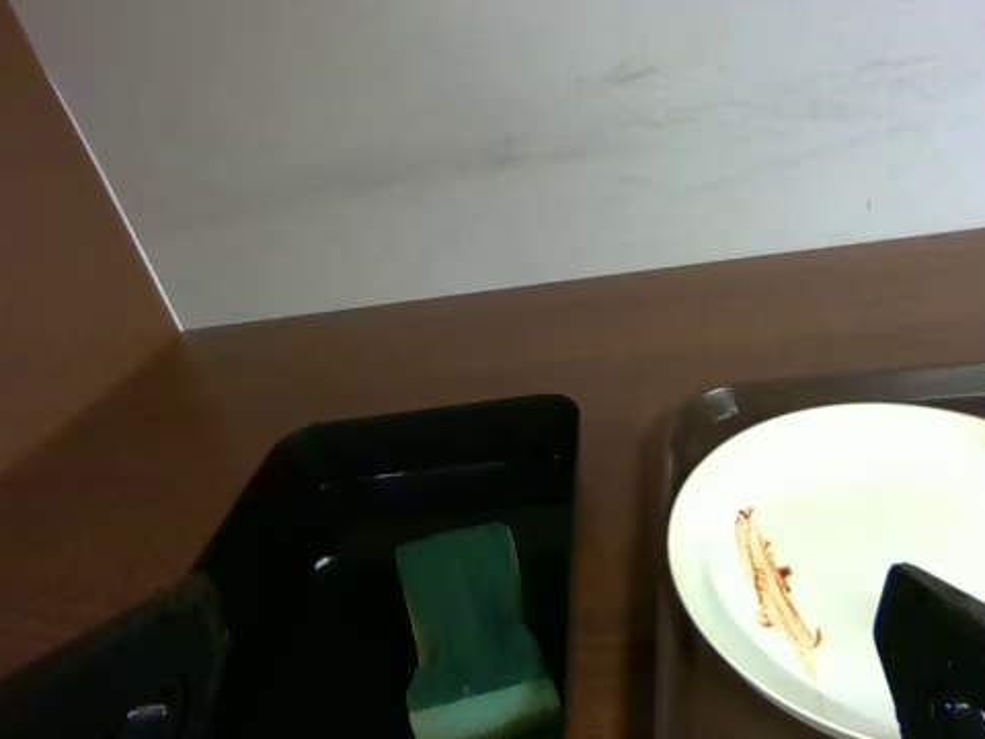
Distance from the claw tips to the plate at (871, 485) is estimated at 28.1 centimeters.
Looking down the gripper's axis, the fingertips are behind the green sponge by 9.5 centimeters.
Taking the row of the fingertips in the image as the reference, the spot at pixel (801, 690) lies below it.
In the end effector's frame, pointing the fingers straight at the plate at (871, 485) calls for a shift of 15.6 centimeters right and 12.3 centimeters down.
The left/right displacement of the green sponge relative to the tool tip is 2.6 centimeters left.
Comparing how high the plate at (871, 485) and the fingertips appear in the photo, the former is higher.
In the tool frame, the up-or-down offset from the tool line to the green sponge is 14.1 centimeters down.
